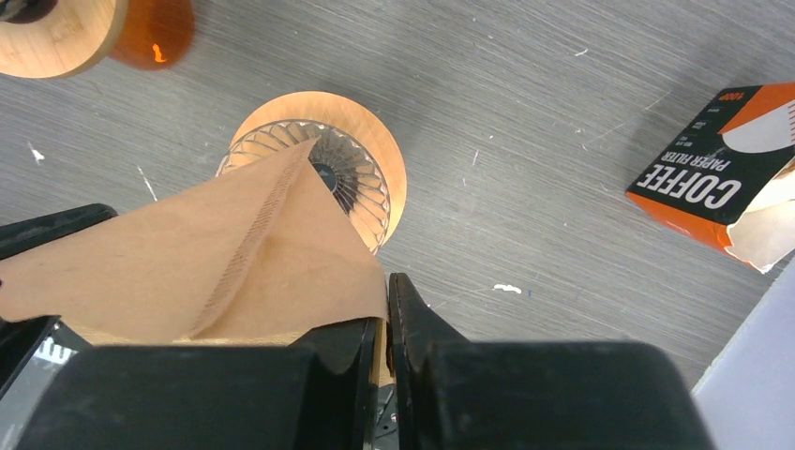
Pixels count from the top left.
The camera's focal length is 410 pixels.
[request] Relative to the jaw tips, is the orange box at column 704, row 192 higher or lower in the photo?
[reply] The orange box at column 704, row 192 is higher in the photo.
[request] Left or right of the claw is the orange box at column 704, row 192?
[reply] Right, judging by the image.
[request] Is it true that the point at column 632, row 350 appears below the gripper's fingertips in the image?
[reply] Yes.
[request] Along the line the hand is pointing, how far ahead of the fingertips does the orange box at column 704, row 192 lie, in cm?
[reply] Close to 15.3 cm.
